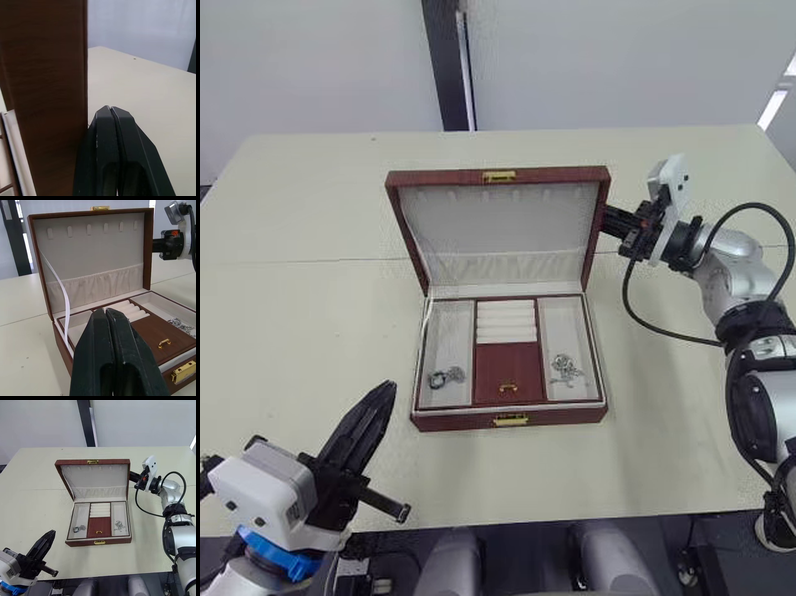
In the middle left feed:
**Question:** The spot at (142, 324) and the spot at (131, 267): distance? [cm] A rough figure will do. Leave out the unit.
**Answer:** 15

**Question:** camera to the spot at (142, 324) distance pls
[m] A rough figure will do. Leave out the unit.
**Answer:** 0.28

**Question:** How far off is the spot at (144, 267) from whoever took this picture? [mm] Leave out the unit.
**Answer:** 381

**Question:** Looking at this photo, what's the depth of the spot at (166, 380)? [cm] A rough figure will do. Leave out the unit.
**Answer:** 18

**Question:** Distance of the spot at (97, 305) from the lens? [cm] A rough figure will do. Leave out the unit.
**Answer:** 34

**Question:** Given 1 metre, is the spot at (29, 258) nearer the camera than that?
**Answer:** yes

